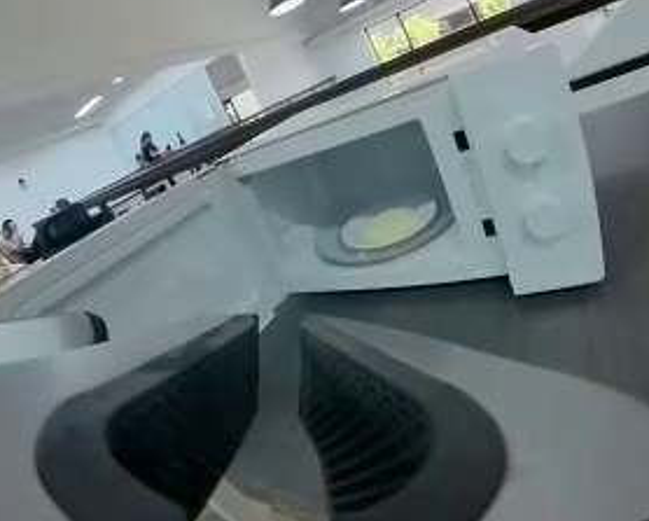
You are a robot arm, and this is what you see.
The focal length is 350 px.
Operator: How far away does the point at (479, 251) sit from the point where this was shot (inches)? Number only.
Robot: 16.1
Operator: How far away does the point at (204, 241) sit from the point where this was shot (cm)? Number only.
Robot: 47.1
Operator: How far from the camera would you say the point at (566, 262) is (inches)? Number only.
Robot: 13.3
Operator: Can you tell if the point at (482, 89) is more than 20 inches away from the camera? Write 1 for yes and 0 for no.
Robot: 0
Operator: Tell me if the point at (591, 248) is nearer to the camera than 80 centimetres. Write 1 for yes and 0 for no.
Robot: 1
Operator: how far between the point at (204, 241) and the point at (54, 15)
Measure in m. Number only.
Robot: 4.335
